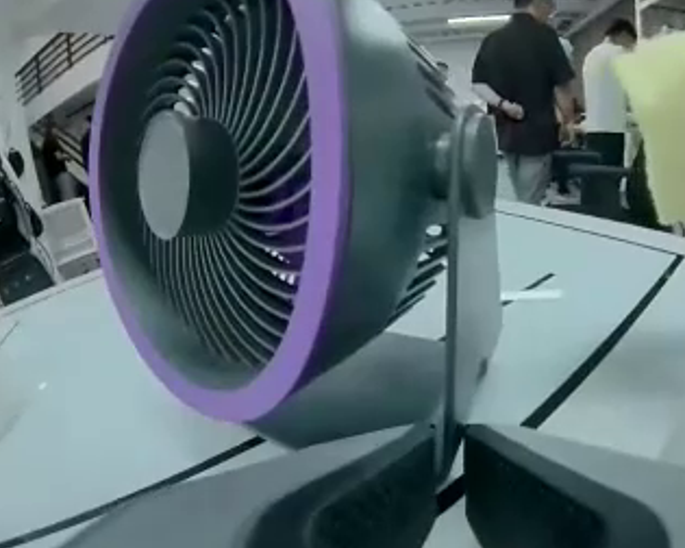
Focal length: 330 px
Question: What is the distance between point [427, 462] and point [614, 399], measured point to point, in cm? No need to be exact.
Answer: My estimate is 10cm.

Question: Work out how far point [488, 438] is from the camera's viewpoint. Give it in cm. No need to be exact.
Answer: Approximately 9cm.

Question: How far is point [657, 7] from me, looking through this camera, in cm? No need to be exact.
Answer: 129cm.

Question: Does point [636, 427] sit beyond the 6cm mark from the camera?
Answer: yes

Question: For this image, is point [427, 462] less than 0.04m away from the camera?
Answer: no

